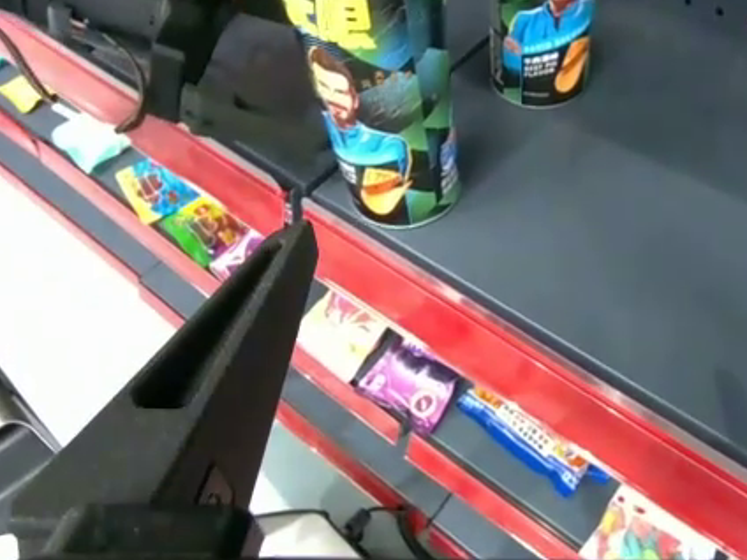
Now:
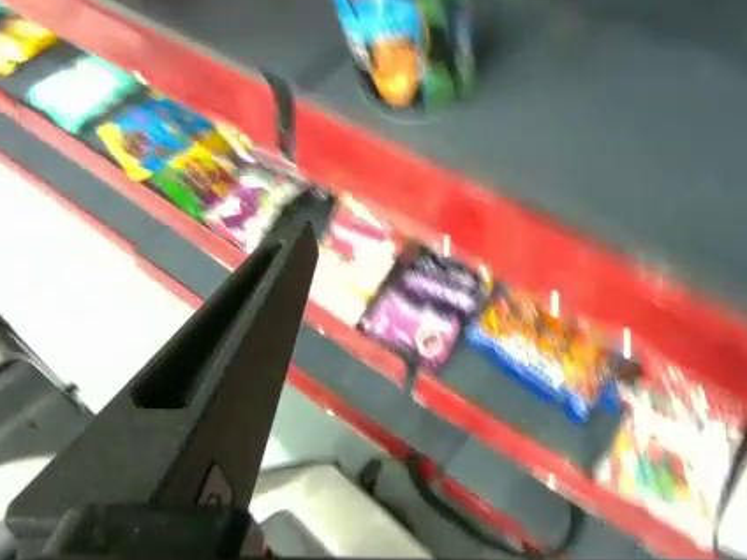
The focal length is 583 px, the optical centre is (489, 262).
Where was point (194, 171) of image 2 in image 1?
[203, 218]
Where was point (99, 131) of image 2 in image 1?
[117, 175]
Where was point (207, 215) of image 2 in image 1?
[213, 263]
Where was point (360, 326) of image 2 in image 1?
[354, 383]
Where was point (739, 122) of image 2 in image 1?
[715, 244]
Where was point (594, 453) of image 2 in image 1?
[580, 524]
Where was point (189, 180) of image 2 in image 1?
[197, 227]
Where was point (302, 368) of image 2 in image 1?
[296, 410]
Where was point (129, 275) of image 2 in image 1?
[134, 308]
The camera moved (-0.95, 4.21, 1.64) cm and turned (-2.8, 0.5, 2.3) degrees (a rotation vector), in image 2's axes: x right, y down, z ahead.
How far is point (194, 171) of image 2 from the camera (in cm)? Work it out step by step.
Same point in image 1: (203, 218)
Lens distortion: small
With the camera's turn undone = (203, 218) rotated by (2.8, -0.5, -2.3) degrees = (193, 201)
Disparity in y = 201 - 171 = 30 px
Pixels from centre = 201 - 262 = -61 px
Depth = (focal length * move down - pixels from centre * move ahead) / disparity = (583 * 4.21 - (-61) * 1.64) / 30 = (2454.43 - (-100.04)) / 30 = 2554.47 / 30 = 85.1 cm
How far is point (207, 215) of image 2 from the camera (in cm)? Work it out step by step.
Same point in image 1: (213, 263)
Lens distortion: small
With the camera's turn undone = (213, 263) rotated by (2.8, -0.5, -2.3) degrees = (206, 246)
Disparity in y = 246 - 215 = 31 px
Pixels from centre = 246 - 262 = -16 px
Depth = (focal length * move down - pixels from centre * move ahead) / disparity = (583 * 4.21 - (-16) * 1.64) / 31 = (2454.43 - (-26.24)) / 31 = 2480.67 / 31 = 80.0 cm
